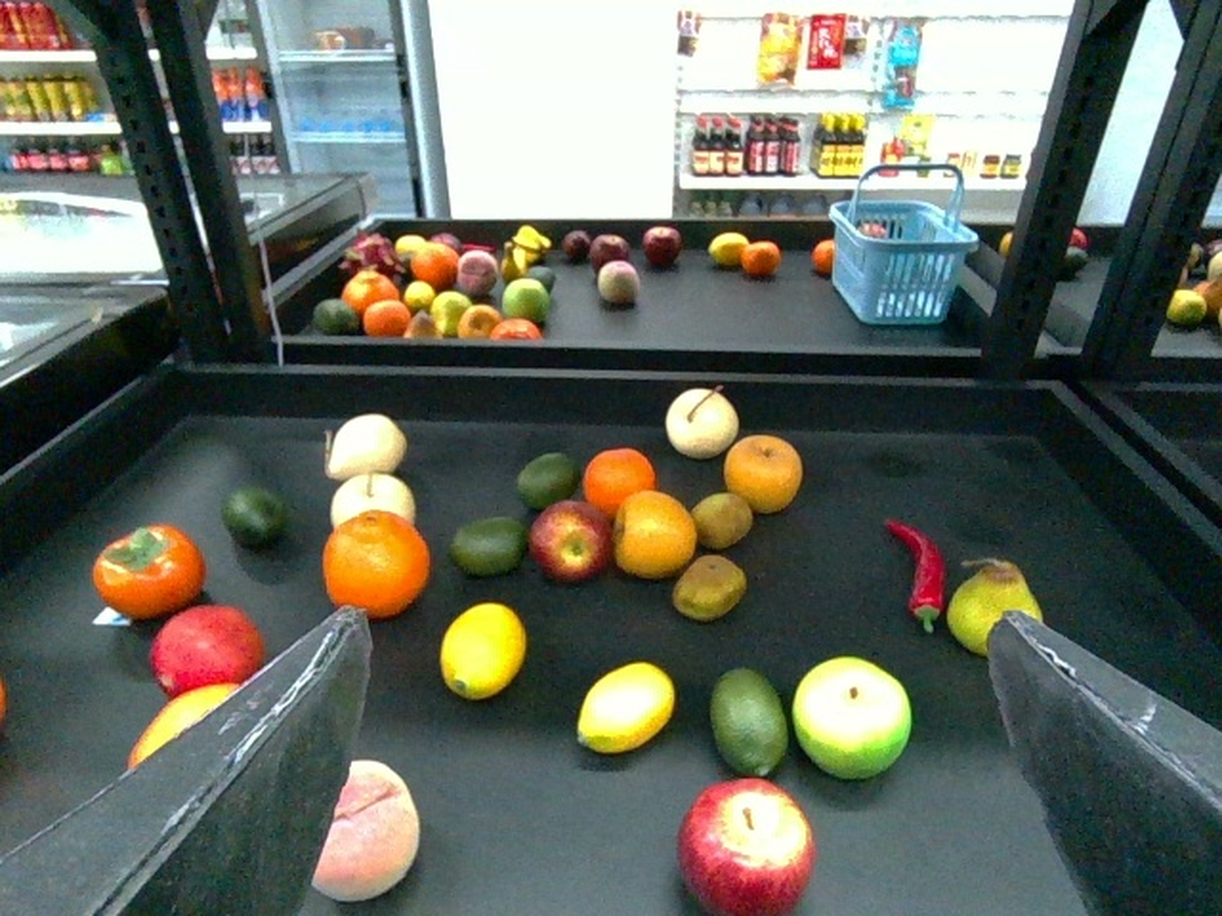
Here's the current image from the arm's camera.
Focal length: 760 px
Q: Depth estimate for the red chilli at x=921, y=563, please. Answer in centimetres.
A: 73.8 cm
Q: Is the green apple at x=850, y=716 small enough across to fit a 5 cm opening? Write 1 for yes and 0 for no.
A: 0
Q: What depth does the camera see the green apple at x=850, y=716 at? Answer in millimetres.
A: 543 mm
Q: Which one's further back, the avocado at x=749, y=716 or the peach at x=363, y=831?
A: The avocado
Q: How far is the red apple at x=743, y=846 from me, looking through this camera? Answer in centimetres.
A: 45.3 cm
